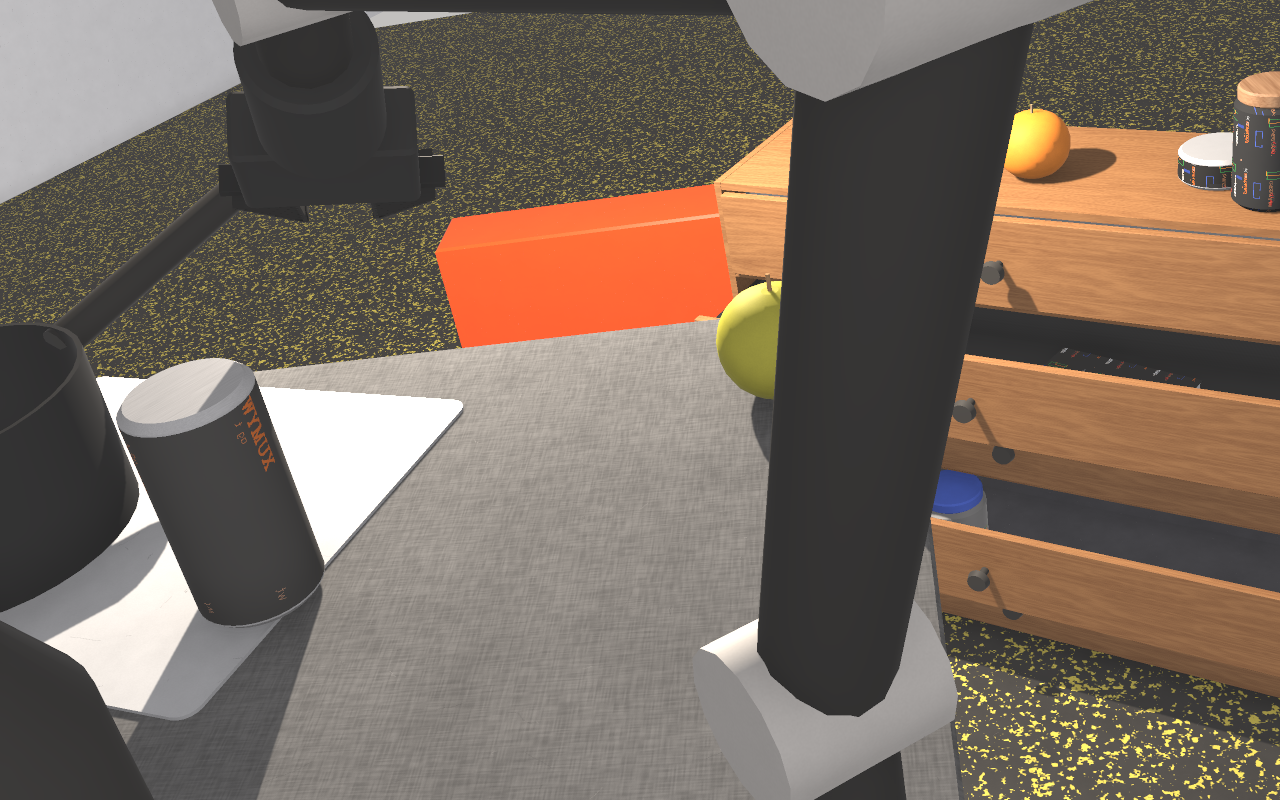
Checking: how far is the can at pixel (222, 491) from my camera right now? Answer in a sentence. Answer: Its depth is about 66 cm.
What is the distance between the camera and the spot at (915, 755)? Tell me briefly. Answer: Looks like 56 cm.
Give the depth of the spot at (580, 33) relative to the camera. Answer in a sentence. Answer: It's 474 cm away.
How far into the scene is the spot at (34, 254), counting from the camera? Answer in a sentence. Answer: That's 389 cm.
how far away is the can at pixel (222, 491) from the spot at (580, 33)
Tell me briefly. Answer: Close to 427 cm.
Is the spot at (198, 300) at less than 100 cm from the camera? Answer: no
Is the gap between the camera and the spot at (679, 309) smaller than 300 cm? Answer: yes
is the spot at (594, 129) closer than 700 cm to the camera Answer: yes
